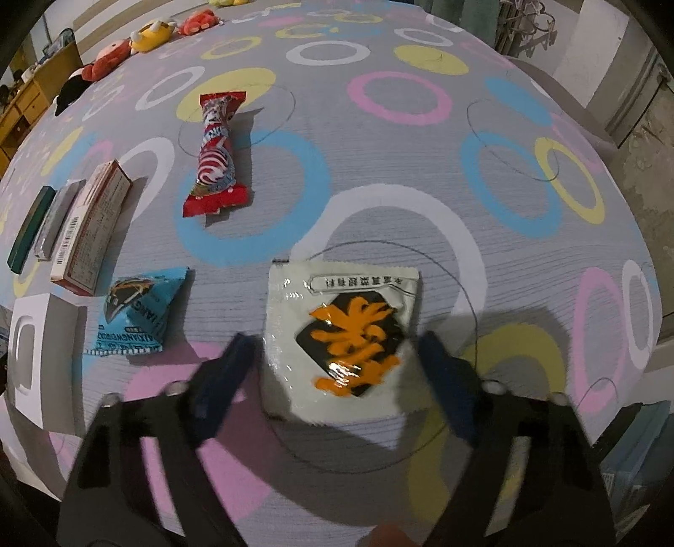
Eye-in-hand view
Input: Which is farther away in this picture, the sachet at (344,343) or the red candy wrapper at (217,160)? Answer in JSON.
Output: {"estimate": "red candy wrapper"}
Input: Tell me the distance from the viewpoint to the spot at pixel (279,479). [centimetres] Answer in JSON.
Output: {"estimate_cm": 8.6}
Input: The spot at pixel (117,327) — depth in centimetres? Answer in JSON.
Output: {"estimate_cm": 8.8}
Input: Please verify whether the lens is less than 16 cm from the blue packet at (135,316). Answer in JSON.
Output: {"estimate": true}
